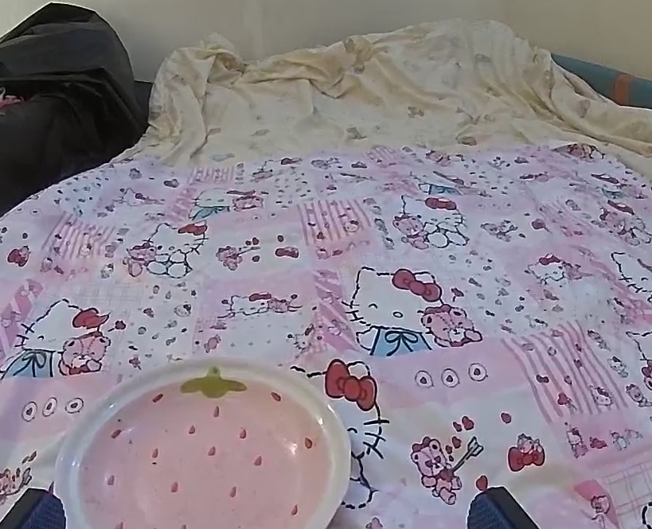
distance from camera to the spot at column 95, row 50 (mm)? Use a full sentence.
The distance from the camera to the spot at column 95, row 50 is 1121 mm.

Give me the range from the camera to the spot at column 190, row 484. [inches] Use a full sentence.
Relative to the camera, the spot at column 190, row 484 sits at a depth of 11.7 in.

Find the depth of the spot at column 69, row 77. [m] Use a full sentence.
The distance from the camera to the spot at column 69, row 77 is 1.039 m.

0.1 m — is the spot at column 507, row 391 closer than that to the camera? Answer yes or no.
no

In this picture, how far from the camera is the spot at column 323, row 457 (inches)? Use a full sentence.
The spot at column 323, row 457 has a depth from the camera of 12.1 in.

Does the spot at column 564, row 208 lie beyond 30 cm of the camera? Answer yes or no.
yes

